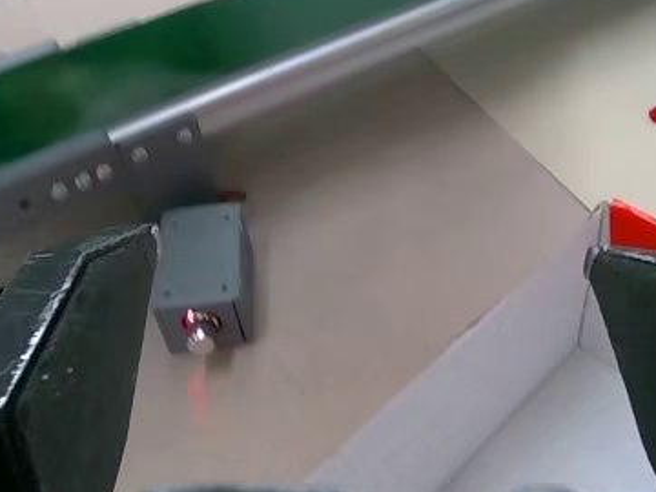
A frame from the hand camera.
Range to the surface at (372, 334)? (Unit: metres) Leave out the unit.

0.318

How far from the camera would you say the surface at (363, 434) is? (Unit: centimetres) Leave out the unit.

19.6

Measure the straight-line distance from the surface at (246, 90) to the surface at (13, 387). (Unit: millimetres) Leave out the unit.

298

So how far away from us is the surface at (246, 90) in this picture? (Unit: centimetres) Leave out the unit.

34.5

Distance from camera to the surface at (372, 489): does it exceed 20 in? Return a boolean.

false

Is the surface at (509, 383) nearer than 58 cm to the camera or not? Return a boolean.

true

